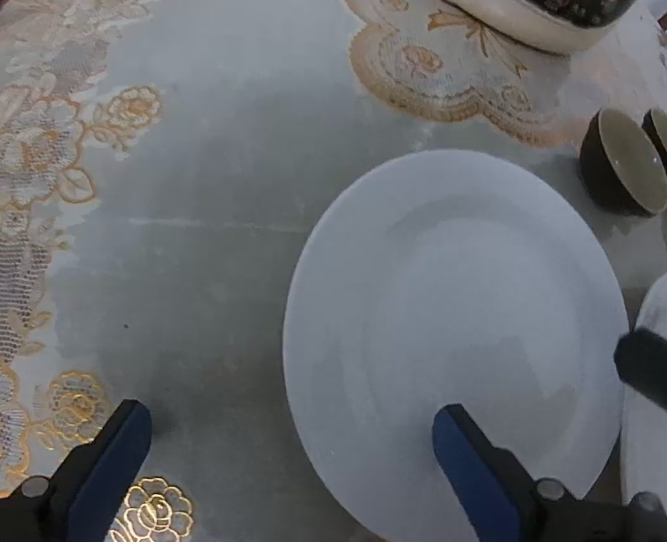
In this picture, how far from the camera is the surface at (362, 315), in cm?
12.4
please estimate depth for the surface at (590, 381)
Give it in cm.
13.5
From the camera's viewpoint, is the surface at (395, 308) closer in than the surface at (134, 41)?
Yes
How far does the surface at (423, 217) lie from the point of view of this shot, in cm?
13.8
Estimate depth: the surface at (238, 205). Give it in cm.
13.7
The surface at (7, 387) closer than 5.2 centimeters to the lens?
No
